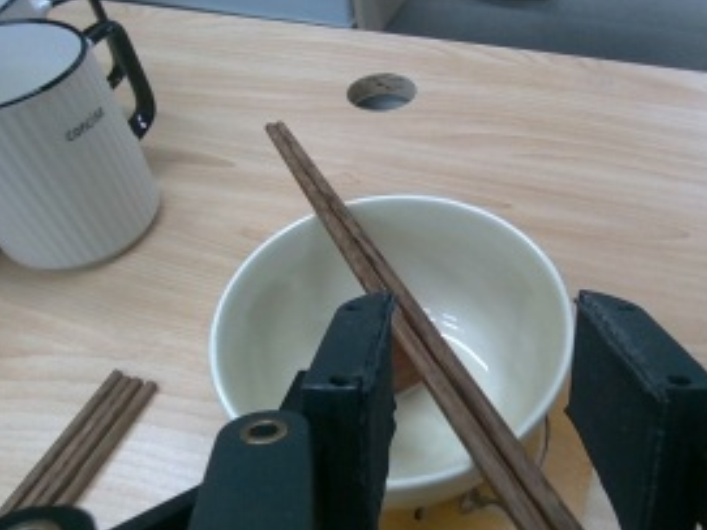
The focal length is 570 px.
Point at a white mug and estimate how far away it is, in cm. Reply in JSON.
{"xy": [1, 108], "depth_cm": 22.8}
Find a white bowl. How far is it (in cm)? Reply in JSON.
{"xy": [481, 280], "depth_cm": 23.4}
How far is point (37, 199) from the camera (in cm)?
26.1
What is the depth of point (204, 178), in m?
0.348
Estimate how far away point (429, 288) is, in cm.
24.8
